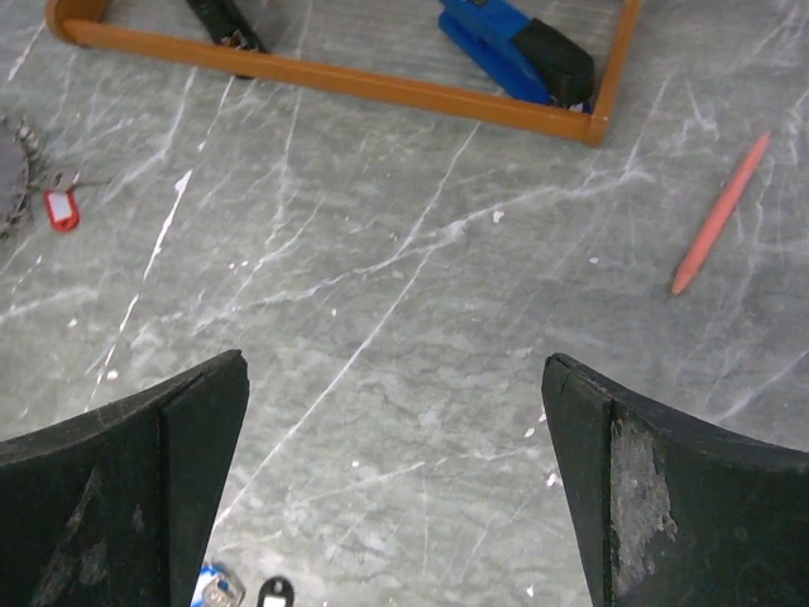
If this photo were rotated 90 degrees counterclockwise, would the blue stapler be below or above the red tag at 60,202? -> above
When the blue stapler is spotted before the red tag at 60,202 during a straight side-to-side glance across the photo, toward which side, left or right, is the glance moving? -> left
